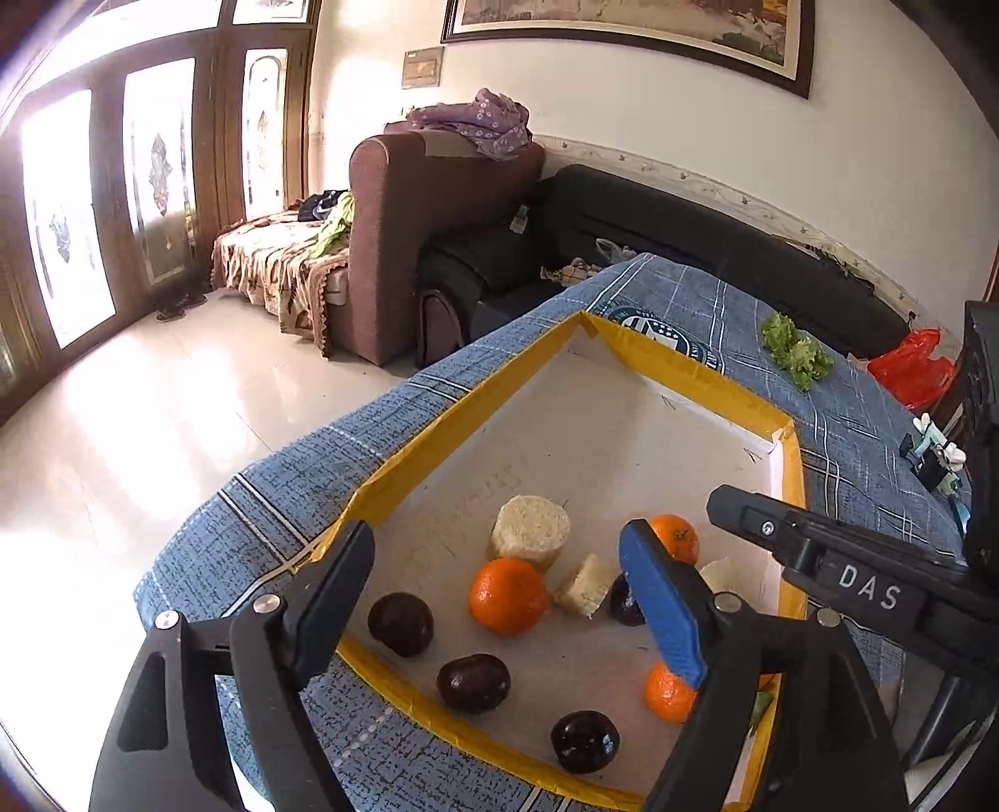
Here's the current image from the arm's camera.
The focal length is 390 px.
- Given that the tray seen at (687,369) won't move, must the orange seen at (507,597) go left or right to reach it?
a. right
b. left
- a
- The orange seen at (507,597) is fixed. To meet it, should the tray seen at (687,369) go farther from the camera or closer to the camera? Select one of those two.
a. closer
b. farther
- a
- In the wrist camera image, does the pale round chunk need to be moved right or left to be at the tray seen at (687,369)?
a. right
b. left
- a
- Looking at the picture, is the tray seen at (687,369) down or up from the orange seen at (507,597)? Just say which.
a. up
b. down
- a
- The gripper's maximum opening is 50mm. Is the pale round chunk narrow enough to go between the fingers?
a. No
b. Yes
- b
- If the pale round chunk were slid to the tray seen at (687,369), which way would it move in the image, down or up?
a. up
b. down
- a
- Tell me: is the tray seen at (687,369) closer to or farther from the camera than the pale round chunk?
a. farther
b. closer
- a
